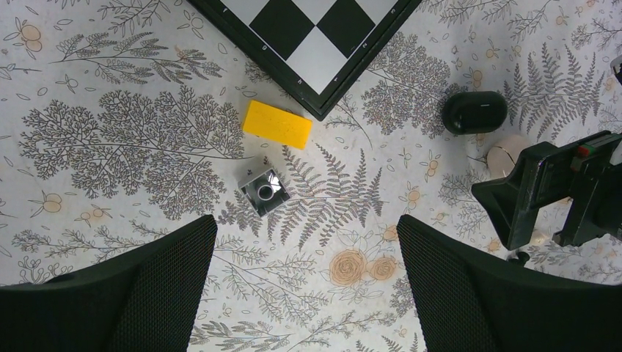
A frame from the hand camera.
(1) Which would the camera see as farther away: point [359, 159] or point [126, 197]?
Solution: Point [359, 159]
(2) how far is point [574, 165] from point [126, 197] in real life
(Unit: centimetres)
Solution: 33.2 cm
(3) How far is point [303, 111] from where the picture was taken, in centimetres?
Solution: 26.8 cm
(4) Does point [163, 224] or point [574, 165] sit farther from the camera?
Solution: Point [163, 224]
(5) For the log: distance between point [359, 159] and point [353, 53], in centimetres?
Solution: 9.3 cm
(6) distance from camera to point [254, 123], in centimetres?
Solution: 23.6 cm
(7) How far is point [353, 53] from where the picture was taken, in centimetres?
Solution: 24.9 cm
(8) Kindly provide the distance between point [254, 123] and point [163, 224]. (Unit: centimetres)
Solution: 11.5 cm
